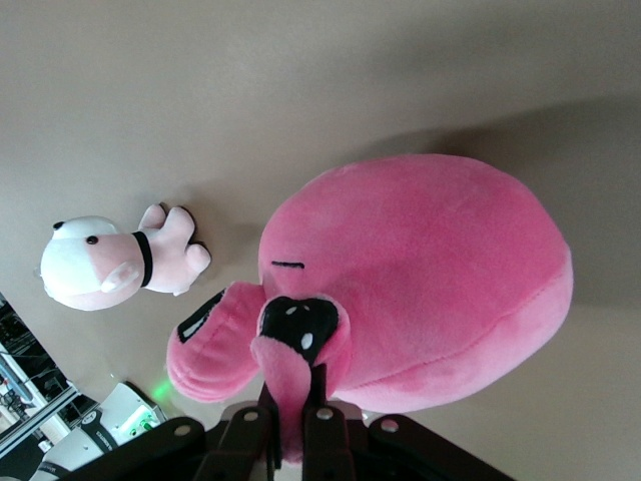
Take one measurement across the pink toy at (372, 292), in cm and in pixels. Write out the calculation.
Actual span ≈ 18.7 cm
Endpoints: (170, 369), (553, 224)
Span in the image = √((553 - 170)² + (369 - 224)²) = 410 px
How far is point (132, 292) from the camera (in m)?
0.47
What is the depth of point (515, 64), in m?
0.25
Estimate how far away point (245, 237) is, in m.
0.48
